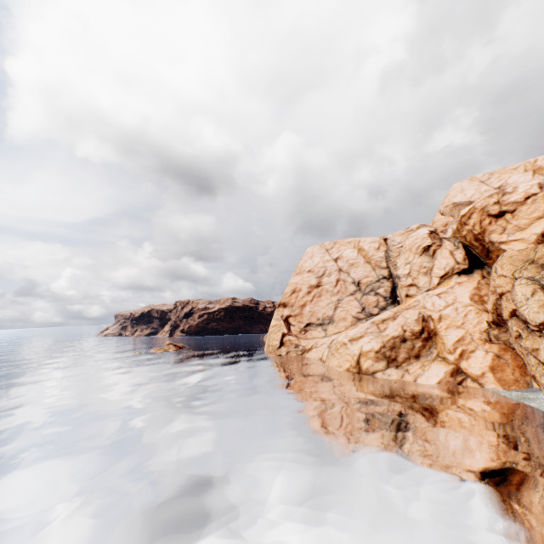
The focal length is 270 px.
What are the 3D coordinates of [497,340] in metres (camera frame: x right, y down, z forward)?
(26.10, 7.91, 31.45)

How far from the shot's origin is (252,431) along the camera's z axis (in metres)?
20.2

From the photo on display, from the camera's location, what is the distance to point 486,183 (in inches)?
2482

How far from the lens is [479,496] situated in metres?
12.4

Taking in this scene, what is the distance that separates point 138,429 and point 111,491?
25.9 ft

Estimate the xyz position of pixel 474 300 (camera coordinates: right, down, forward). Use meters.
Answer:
(27.09, 3.80, 36.34)

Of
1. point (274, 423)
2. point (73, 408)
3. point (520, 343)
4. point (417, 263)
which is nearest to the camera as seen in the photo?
point (274, 423)

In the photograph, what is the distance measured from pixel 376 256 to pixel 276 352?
104ft

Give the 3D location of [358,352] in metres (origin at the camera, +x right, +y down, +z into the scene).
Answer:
(12.15, 11.31, 38.31)

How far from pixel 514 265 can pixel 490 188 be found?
44.1m

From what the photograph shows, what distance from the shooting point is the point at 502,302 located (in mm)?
29359

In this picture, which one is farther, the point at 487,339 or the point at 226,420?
the point at 487,339

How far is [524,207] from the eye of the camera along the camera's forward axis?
3825cm

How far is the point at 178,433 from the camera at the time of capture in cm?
2036

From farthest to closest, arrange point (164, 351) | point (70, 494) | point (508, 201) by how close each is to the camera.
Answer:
point (164, 351)
point (508, 201)
point (70, 494)

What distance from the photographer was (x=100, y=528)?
11.4 metres

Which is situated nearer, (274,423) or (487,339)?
(274,423)

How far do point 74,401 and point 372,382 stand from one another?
33.3 metres

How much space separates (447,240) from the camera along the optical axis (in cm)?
4734

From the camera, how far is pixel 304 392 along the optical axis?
29.3m

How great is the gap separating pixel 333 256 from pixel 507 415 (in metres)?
52.5

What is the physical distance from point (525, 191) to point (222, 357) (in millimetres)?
57197

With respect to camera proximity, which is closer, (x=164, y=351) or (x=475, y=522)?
(x=475, y=522)
